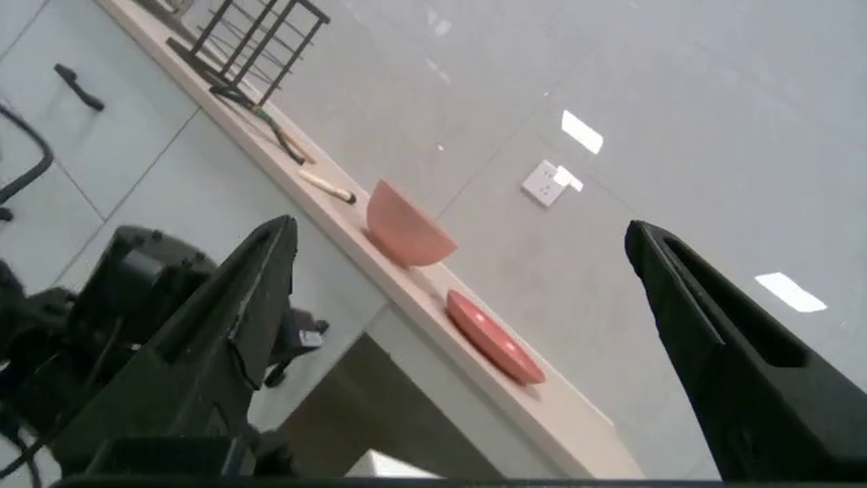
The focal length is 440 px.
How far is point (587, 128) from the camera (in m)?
1.030
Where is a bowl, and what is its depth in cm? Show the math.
Pixel: (404, 235)
Edge pixels: (369, 204), (437, 261)
Span in pixels = √((437 - 369)² + (261 - 204)²) = 89 px
Actual span ≈ 11.9 cm
Depth = focal length · actual span / span in pixels = 440 · 11.9 / 89 = 58.8 cm
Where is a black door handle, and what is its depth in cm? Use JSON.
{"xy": [71, 76], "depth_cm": 65.6}
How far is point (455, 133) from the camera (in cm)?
111.7
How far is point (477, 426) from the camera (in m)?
0.450
